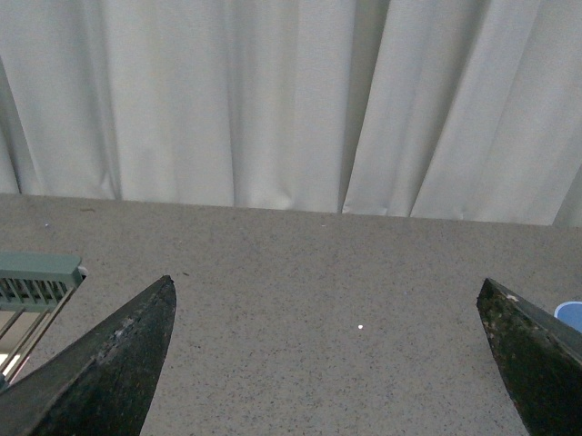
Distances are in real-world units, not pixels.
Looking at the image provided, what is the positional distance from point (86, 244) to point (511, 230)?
0.71m

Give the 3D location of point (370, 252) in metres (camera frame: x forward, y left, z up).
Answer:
(0.569, -0.125, -0.046)

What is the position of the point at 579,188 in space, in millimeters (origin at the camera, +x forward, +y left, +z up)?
(638, -514, 62)

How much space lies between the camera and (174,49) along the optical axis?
514 mm

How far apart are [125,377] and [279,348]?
355 millimetres

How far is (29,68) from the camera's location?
1.734 feet

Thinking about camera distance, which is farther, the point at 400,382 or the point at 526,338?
the point at 400,382

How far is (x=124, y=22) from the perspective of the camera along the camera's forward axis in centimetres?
50.3

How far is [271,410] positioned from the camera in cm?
35.2

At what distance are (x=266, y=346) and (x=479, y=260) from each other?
0.37 m

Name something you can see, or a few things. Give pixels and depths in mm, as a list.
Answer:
- grey-green slatted rack (36, 279): 465 mm

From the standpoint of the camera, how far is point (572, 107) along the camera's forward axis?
1.786 ft

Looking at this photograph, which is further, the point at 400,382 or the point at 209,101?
the point at 209,101

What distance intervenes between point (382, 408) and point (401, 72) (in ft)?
1.41

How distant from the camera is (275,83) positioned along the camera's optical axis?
541 millimetres

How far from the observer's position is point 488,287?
0.10 m

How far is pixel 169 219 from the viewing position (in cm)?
60.9

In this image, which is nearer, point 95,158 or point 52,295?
point 52,295
